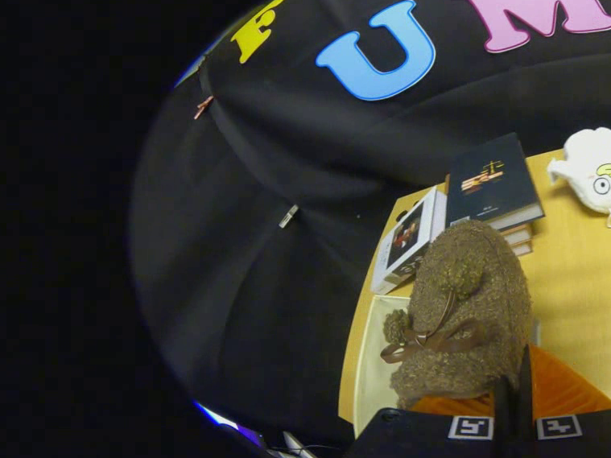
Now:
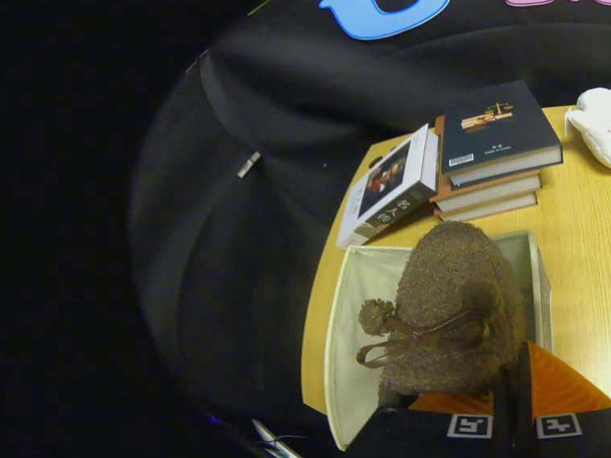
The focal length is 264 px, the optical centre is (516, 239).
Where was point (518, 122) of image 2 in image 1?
[506, 181]
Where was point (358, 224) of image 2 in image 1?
[386, 274]
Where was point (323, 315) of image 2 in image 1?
[362, 348]
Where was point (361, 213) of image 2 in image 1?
[388, 265]
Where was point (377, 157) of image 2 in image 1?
[402, 211]
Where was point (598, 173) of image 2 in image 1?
[586, 216]
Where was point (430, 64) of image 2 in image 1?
[433, 123]
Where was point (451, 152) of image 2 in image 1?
[452, 215]
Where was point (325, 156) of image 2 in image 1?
[358, 208]
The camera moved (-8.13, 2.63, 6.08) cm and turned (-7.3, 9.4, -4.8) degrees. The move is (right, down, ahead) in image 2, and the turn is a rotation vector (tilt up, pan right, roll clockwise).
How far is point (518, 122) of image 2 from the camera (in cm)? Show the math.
In image 1: (506, 181)
Lens distortion: too large to triangulate
Depth by eye ≈ 37.1 cm
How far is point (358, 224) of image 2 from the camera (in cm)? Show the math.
In image 1: (386, 274)
Lens distortion: too large to triangulate
Depth by eye ≈ 40.0 cm
